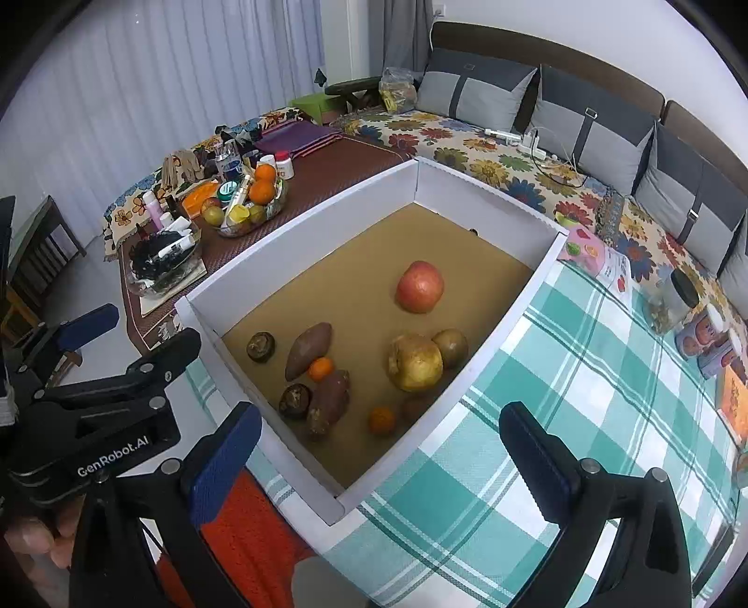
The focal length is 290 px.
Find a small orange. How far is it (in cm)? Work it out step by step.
Location: (321, 368)
Endpoints: (309, 377), (331, 359)
Size in the image = sqrt((331 - 309)^2 + (377 - 359)^2) = 28 px
Real size ≈ 3.5 cm
Distance from the camera = focal length * real size / size in the image = 290 * 3.5 / 28 = 36.2 cm
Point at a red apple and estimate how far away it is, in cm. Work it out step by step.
Location: (420, 286)
Endpoints: (405, 311), (434, 266)
Size in the image = sqrt((434 - 405)^2 + (311 - 266)^2) = 54 px
Real size ≈ 7.2 cm
Distance from the camera = focal length * real size / size in the image = 290 * 7.2 / 54 = 38.7 cm
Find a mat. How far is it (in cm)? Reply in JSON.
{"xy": [346, 169], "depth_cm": 82.0}
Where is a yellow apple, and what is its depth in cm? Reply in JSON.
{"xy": [415, 363], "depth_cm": 30.3}
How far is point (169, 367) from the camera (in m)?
0.110
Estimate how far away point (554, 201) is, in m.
0.734
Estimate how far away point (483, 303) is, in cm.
41.8
